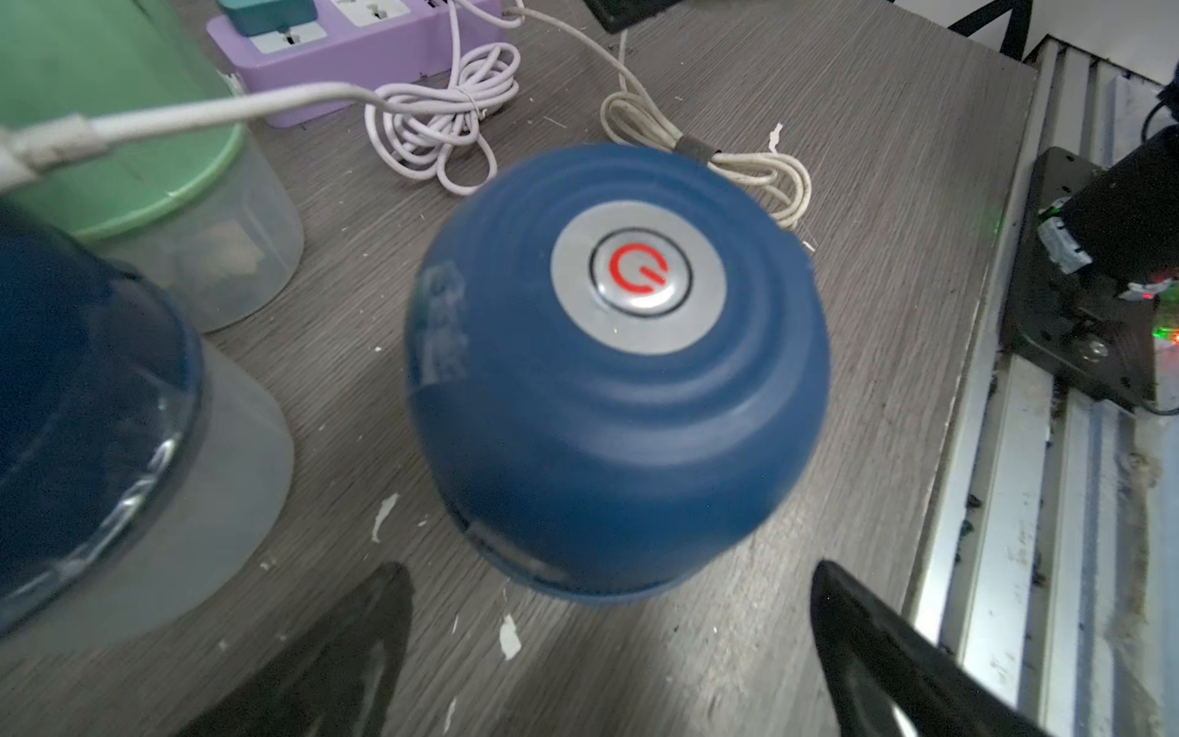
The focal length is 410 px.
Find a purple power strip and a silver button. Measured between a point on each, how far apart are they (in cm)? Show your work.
Purple power strip: at (370, 44), depth ≈ 23.3 cm
Silver button: at (640, 272), depth ≈ 7.1 cm
Gap in the image plane ≈ 20.4 cm
Depth gap = 23.3 - 7.1 = 16.2 cm
Straight-line distance = √(gap in the image plane² + depth gap²) = √(20.4² + 16.2²) = 26.0 cm
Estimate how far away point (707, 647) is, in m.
0.143
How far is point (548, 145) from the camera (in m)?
0.252
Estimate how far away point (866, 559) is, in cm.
16.5
